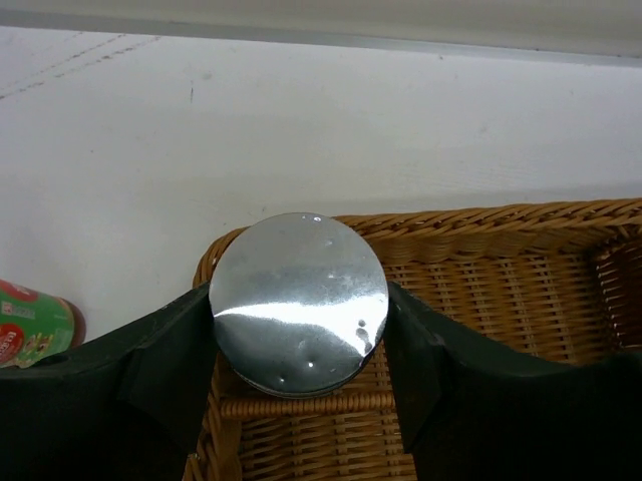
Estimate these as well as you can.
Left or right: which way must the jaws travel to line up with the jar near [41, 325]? It's left for the jar near [41, 325].
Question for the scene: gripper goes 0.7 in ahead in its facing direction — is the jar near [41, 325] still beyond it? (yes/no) yes
